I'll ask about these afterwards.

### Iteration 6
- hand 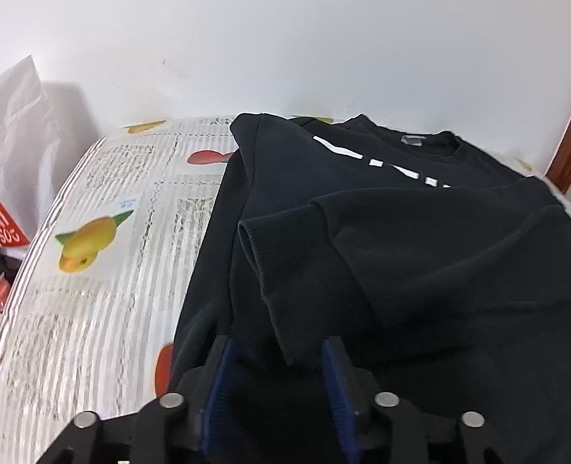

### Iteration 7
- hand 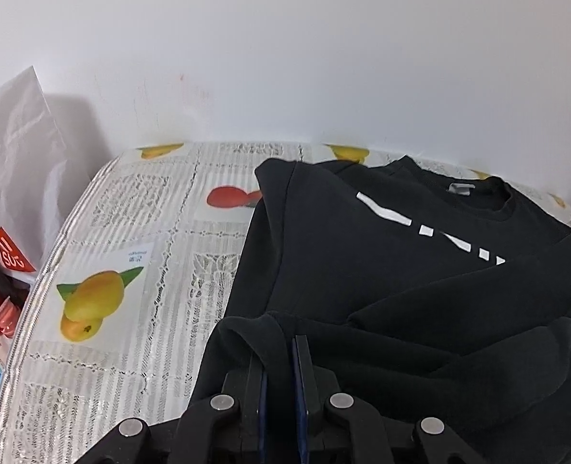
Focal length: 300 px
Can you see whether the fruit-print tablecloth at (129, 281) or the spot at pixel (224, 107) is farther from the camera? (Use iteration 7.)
My answer is the spot at pixel (224, 107).

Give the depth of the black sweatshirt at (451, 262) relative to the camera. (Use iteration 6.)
Around 8.0 inches.

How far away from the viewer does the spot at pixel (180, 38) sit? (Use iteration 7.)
Roughly 10.7 inches.

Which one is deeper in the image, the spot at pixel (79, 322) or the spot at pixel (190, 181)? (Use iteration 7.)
The spot at pixel (190, 181) is further.

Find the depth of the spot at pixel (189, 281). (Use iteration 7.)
Roughly 8.0 inches.

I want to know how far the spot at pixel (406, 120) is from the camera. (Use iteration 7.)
13.7 inches from the camera.

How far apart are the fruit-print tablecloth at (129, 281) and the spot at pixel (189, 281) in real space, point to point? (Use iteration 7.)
1.9 inches

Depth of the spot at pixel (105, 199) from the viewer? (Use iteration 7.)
Maybe 10.6 inches.

